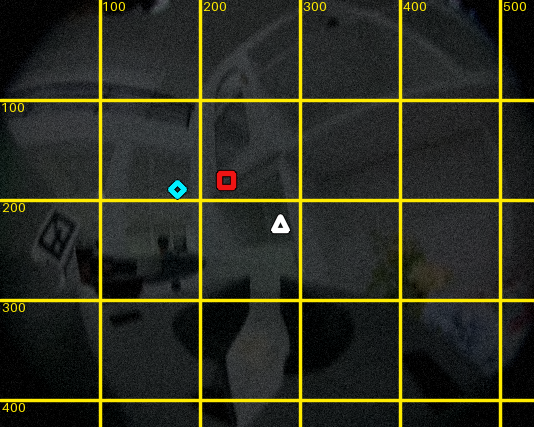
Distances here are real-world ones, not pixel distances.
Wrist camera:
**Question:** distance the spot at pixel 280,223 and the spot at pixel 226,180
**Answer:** 27.8 cm.

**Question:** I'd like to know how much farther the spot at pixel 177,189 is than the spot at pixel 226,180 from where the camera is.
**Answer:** 214.3 cm.

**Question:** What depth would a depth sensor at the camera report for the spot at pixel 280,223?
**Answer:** 50.9 cm.

